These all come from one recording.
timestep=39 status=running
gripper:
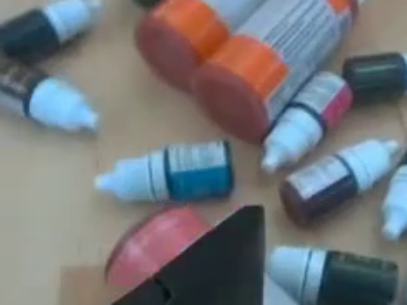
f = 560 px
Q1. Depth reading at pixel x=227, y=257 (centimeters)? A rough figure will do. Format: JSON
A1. {"value_cm": 8}

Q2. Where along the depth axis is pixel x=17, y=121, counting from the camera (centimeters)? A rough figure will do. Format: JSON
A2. {"value_cm": 24}

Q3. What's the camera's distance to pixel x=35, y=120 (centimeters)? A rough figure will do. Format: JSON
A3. {"value_cm": 23}

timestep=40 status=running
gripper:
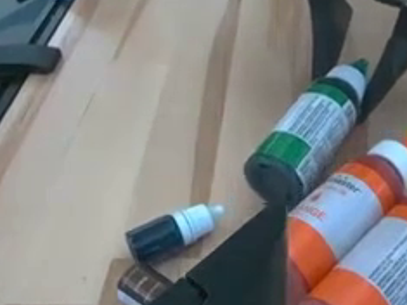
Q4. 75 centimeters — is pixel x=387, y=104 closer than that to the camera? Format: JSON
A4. {"value": true}

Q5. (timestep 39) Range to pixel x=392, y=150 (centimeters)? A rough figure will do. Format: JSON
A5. {"value_cm": 20}

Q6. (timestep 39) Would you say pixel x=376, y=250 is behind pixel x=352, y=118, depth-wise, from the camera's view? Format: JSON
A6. {"value": false}

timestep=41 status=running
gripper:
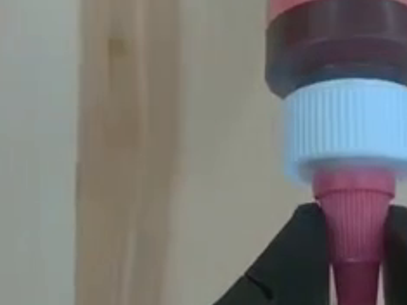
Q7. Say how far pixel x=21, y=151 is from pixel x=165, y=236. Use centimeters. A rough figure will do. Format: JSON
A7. {"value_cm": 7}

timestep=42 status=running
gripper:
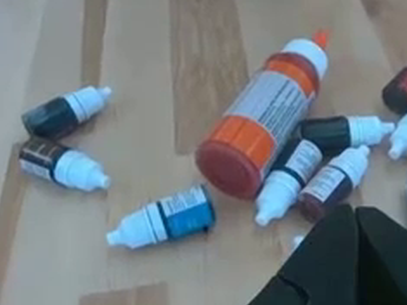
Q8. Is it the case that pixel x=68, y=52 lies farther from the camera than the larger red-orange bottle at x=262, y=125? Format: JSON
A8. {"value": true}

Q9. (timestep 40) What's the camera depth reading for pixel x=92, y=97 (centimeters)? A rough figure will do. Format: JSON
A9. {"value_cm": 39}

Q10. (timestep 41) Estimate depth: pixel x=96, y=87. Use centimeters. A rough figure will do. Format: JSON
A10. {"value_cm": 23}

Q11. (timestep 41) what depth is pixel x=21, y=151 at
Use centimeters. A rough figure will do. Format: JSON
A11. {"value_cm": 24}

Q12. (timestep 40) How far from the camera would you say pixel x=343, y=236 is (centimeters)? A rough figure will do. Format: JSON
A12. {"value_cm": 24}

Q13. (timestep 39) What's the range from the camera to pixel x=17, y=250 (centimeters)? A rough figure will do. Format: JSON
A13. {"value_cm": 21}

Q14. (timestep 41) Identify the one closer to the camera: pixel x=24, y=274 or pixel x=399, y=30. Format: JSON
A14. {"value": "pixel x=399, y=30"}

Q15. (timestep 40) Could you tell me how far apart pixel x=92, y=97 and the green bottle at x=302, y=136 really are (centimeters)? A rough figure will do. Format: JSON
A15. {"value_cm": 16}

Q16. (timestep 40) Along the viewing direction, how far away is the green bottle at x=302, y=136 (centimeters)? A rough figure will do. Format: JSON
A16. {"value_cm": 29}

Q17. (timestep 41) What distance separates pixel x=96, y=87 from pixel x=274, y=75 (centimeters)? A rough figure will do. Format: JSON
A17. {"value_cm": 14}

